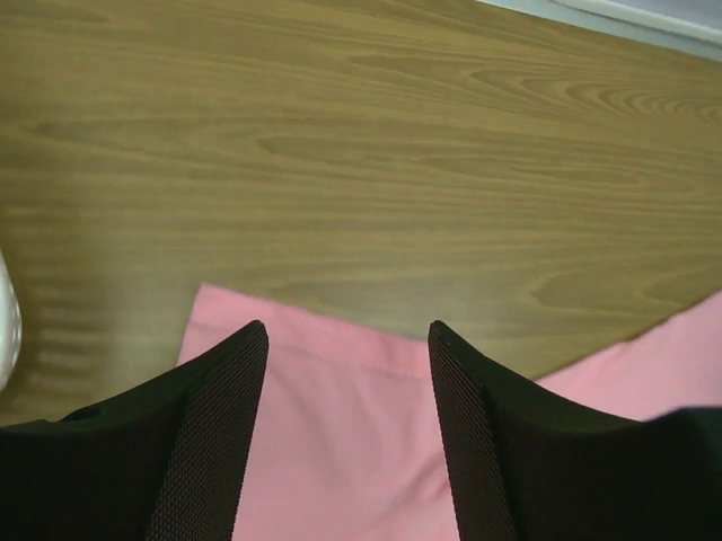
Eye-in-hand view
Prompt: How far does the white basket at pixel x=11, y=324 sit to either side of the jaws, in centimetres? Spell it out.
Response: sixteen centimetres left

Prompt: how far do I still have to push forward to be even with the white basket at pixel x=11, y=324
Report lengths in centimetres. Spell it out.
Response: three centimetres

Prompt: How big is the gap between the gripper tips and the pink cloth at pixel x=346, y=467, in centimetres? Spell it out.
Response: fifteen centimetres

